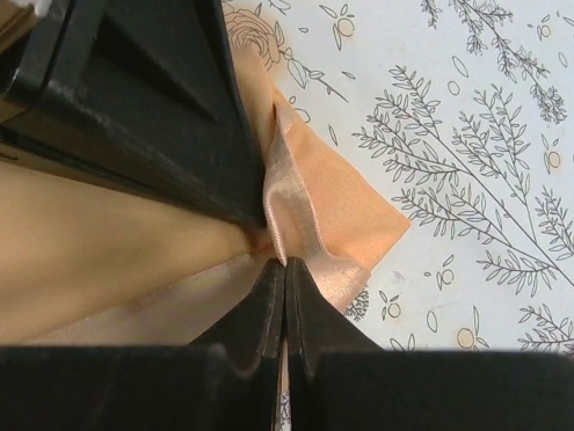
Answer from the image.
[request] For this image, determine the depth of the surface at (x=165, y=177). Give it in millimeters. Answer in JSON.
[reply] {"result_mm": 108}
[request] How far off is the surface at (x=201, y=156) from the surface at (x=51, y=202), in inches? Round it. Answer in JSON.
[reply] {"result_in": 2}
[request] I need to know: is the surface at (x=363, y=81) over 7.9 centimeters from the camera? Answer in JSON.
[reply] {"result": true}
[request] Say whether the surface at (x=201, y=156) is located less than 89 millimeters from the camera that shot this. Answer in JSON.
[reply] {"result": false}
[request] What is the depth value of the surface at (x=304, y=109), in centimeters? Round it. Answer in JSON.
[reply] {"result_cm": 18}
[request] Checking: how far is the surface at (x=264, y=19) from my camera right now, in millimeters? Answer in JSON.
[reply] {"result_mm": 175}
